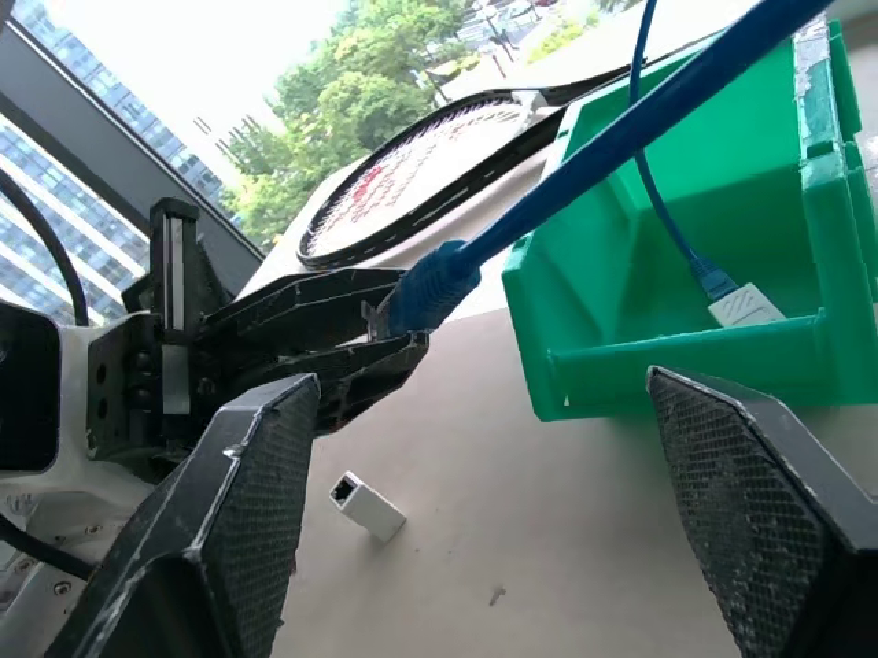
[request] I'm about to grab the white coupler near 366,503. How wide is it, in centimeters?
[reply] Best guess: 1.7 cm.
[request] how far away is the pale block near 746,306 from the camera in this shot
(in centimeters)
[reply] Estimated at 20.2 cm.
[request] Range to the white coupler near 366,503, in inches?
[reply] Around 10.2 in.
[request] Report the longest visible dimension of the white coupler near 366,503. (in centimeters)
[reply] It's 3.9 cm long.
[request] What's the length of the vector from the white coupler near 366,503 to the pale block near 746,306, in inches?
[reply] Straight line: 7.3 in.
